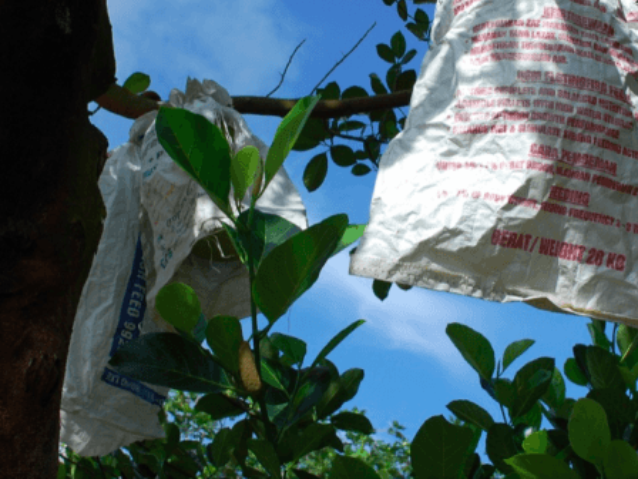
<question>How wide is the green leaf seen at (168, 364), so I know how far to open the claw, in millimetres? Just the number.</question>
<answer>58</answer>
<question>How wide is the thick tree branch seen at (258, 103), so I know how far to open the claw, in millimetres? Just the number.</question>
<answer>30</answer>
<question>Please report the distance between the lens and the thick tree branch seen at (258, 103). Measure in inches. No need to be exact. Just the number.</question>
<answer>82</answer>
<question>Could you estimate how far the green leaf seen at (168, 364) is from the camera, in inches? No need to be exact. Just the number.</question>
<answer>49</answer>
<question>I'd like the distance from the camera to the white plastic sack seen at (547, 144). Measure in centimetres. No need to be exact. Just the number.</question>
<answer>130</answer>
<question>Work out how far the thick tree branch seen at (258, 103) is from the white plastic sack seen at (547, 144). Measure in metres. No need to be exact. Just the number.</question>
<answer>0.89</answer>
